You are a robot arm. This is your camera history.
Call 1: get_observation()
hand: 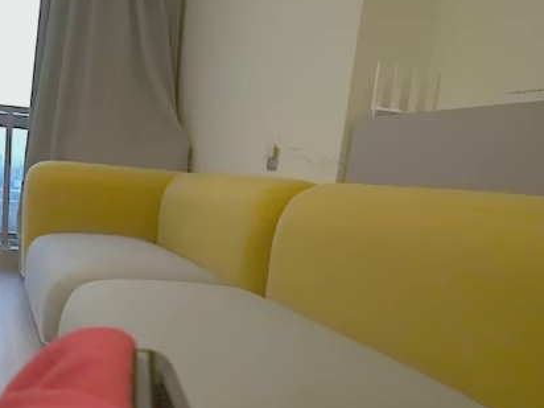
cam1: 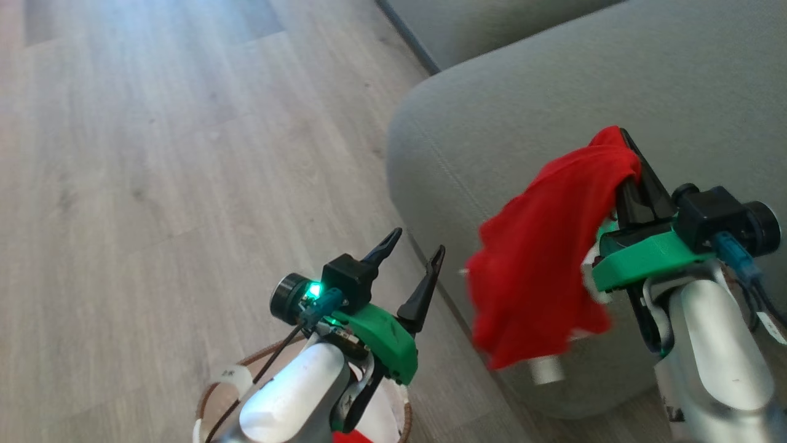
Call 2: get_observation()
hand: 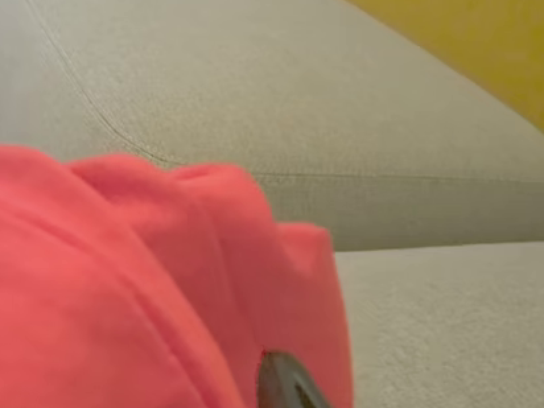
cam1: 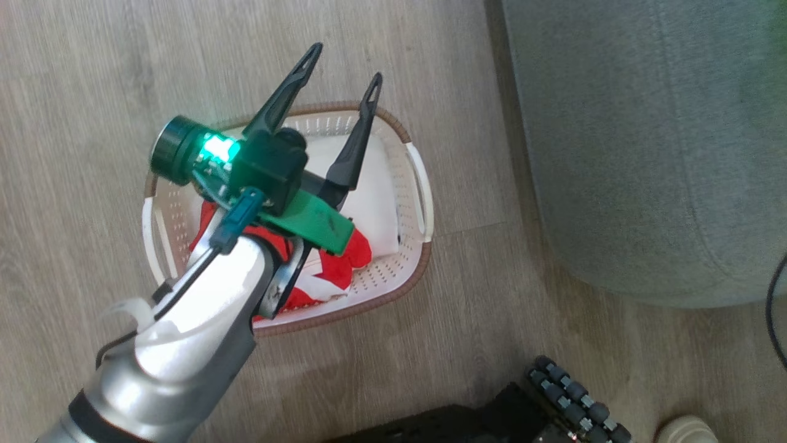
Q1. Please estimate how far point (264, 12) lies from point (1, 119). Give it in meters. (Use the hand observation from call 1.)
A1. Close to 1.78 meters.

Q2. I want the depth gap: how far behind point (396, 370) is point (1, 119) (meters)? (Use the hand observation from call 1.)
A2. Something like 2.60 meters.

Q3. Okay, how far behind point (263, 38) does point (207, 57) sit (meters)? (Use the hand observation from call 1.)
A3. That's about 0.61 meters.

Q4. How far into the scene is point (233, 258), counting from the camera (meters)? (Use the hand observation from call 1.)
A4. Maybe 2.17 meters.

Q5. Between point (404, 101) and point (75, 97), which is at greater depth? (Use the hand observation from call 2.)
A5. That would be point (404, 101).

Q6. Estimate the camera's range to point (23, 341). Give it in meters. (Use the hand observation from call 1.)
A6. Looks like 2.26 meters.

